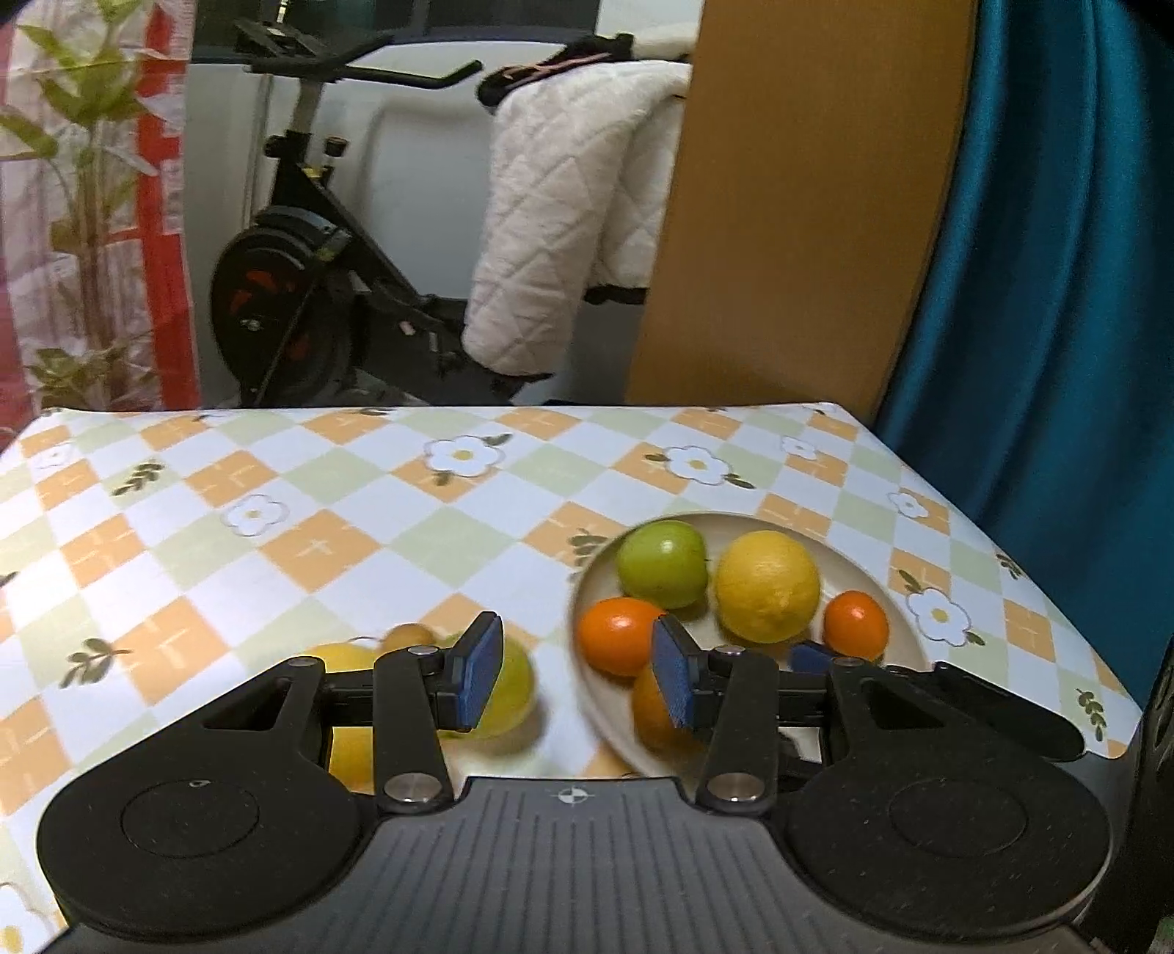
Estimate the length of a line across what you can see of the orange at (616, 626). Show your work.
Actual size ≈ 3.5 cm
Opposite edges: (604, 672), (625, 597)
Size in pixels = √((625 − 604)² + (672 − 597)²) = 78 px
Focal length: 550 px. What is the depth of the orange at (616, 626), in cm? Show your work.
Depth = focal length × actual size / size in pixels = 550 × 3.5 / 78 = 24.7 cm
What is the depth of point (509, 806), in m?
0.058
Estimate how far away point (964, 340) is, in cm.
49.5
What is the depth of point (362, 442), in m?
0.391
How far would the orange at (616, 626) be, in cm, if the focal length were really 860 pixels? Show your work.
Depth = focal length × actual size / size in pixels = 860 × 3.5 / 78 = 38.6 cm
